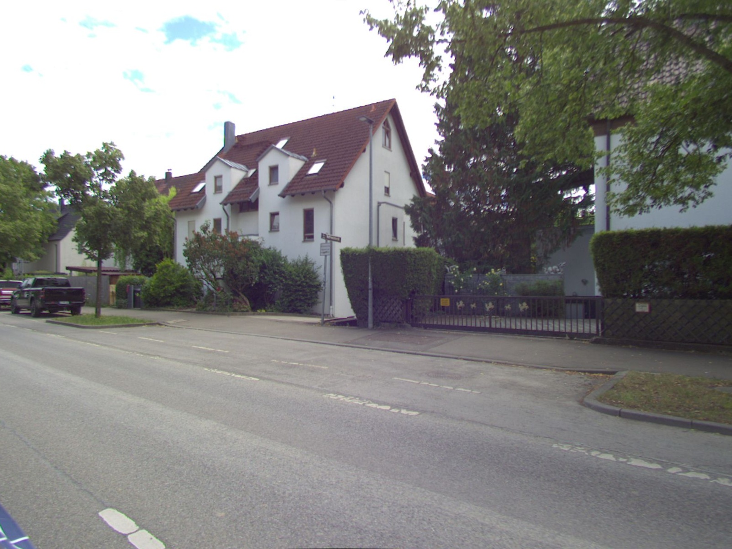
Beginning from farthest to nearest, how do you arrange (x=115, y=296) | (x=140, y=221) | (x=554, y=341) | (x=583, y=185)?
(x=115, y=296) → (x=583, y=185) → (x=140, y=221) → (x=554, y=341)

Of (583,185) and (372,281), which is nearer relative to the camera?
(372,281)

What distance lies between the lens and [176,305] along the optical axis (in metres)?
23.2

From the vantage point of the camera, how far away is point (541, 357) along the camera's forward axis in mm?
8993

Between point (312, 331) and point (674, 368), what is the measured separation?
9.18m

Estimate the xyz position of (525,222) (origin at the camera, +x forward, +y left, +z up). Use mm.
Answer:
(18643, -6375, 2034)

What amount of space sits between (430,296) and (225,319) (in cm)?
925

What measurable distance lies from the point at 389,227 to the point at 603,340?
16.7 m

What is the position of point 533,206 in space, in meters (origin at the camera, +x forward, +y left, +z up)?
(17.99, -6.45, 2.55)

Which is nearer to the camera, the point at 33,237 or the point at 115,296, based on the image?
the point at 115,296

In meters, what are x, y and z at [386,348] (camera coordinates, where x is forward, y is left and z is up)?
(10.68, -0.47, -1.67)

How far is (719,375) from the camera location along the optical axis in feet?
23.2

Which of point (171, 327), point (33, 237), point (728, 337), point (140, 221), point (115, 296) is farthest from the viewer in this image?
point (33, 237)

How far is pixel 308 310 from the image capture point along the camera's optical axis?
2111 centimetres

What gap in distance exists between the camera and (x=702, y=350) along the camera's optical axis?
886 cm

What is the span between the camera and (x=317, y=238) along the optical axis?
884 inches

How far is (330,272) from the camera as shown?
2188cm

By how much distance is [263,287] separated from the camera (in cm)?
2242

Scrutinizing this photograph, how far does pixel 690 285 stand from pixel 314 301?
1489cm

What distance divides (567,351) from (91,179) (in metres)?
18.0

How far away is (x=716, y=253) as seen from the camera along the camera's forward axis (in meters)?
9.71

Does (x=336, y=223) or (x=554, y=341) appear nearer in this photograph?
(x=554, y=341)

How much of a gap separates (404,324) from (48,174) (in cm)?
1405
